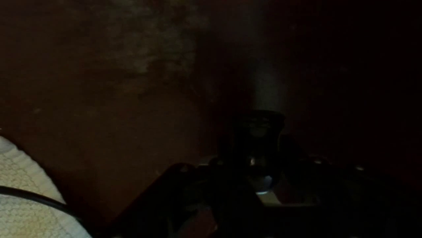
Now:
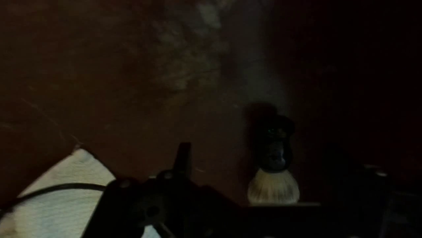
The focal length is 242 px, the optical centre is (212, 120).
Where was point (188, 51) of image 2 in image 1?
[152, 22]
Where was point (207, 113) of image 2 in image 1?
[175, 107]
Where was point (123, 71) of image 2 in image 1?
[58, 39]
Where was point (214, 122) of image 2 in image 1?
[183, 119]
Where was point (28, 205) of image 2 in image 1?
out of view
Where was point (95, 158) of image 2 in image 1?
[19, 149]
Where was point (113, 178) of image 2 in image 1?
[47, 177]
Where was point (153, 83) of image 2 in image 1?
[102, 59]
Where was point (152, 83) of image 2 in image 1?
[100, 59]
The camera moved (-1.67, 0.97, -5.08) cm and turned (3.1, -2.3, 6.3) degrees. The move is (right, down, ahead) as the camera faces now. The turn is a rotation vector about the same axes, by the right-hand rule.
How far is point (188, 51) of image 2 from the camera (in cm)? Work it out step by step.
Same point in image 1: (152, 22)
Lens distortion: small
Without the rotation = (152, 22) rotated by (-3.1, 2.3, -6.3) degrees = (154, 44)
Shift in x = 154 - 188 = -34 px
Pixels from centre = 154 - 212 = -58 px
Depth = (focal length × move right - pixels from centre × move ahead) / shift = (242 × (-1.67) - (-58) × (-5.08)) / (-34) = (-404.14 - 294.64) / (-34) = -698.78 / (-34) = 20.6 cm
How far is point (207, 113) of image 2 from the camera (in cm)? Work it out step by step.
Same point in image 1: (175, 107)
Lens distortion: small
Without the rotation = (175, 107) rotated by (-3.1, 2.3, -6.3) degrees = (184, 124)
Shift in x = 184 - 207 = -23 px
Pixels from centre = 184 - 212 = -28 px
Depth = (focal length × move right - pixels from centre × move ahead) / shift = (242 × (-1.67) - (-28) × (-5.08)) / (-23) = (-404.14 - 142.24) / (-23) = -546.38 / (-23) = 23.8 cm
